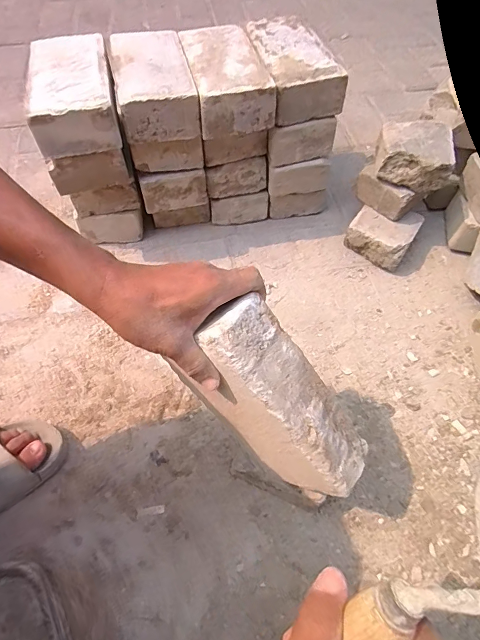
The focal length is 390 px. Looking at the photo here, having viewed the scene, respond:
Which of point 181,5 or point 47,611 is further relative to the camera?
point 181,5

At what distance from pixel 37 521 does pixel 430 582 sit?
1.527 ft

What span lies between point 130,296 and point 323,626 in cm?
22.4

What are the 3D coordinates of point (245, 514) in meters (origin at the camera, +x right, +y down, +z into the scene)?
(0.007, 0.240, 0.479)

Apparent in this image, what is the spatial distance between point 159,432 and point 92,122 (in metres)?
0.413

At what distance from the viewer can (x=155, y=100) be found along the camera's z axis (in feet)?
1.647

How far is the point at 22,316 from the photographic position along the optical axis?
627mm

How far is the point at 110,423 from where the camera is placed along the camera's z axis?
541 millimetres

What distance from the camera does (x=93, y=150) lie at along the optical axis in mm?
521

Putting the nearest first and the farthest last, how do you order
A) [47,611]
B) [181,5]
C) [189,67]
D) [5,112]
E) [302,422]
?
1. [302,422]
2. [47,611]
3. [189,67]
4. [5,112]
5. [181,5]

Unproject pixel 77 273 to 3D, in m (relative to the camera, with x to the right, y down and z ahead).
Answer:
(-0.113, -0.033, 0.270)

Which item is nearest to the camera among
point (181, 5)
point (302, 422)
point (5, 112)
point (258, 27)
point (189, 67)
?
point (302, 422)

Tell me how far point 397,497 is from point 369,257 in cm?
38.1

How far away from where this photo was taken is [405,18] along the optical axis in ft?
3.679

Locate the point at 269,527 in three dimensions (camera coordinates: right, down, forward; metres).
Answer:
(0.036, 0.253, 0.474)

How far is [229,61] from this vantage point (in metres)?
0.541

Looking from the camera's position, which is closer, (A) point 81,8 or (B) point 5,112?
(B) point 5,112

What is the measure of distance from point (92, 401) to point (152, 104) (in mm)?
414

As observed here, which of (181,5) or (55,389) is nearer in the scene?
(55,389)

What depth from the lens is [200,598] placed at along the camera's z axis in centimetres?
43.5

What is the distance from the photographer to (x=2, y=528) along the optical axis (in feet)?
1.523

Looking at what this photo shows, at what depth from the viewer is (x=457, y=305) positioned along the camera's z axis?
0.649m

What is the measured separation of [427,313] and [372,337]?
10.9 cm
